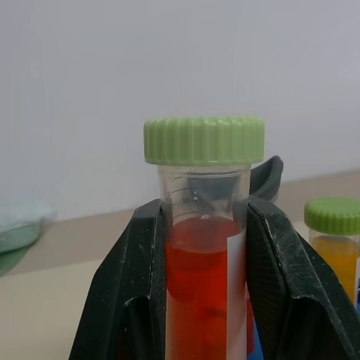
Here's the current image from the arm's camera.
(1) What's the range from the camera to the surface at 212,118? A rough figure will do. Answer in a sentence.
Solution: From the viewpoint of this photo, the surface at 212,118 is 7 cm away.
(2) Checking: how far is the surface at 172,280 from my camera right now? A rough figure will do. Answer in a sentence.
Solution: The surface at 172,280 has a depth from the camera of 8 cm.
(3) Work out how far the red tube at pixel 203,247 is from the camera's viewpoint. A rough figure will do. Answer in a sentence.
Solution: The red tube at pixel 203,247 lies at roughly 8 cm from the camera.
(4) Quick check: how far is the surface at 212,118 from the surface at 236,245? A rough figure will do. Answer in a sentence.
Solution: Going straight from the surface at 212,118 to the surface at 236,245 covers 3 cm.
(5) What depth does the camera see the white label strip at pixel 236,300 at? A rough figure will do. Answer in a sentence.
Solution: Judging by eye, the white label strip at pixel 236,300 is 8 cm from the camera.
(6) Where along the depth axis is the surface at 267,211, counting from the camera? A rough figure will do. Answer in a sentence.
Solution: The distance from the camera to the surface at 267,211 is 8 cm.
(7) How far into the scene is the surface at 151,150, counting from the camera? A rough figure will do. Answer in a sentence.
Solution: The surface at 151,150 has a depth from the camera of 7 cm.
